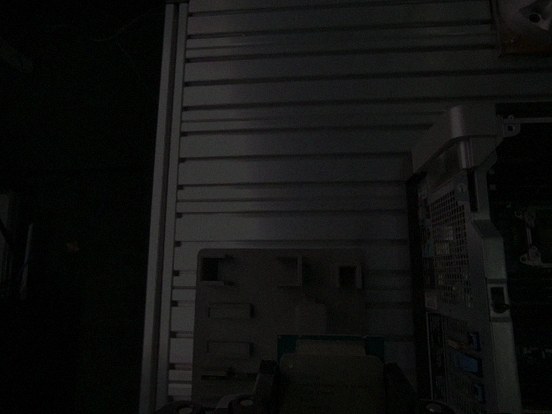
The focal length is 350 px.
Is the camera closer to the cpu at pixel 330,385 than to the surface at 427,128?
yes
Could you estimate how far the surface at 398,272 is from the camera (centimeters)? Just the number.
44.6
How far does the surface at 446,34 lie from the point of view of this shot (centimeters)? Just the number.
50.3
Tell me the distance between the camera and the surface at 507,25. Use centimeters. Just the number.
48.5
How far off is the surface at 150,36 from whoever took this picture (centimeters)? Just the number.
151.6
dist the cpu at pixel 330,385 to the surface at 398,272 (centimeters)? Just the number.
35.6
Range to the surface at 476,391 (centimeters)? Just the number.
29.1
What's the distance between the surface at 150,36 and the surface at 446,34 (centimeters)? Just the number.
137.5
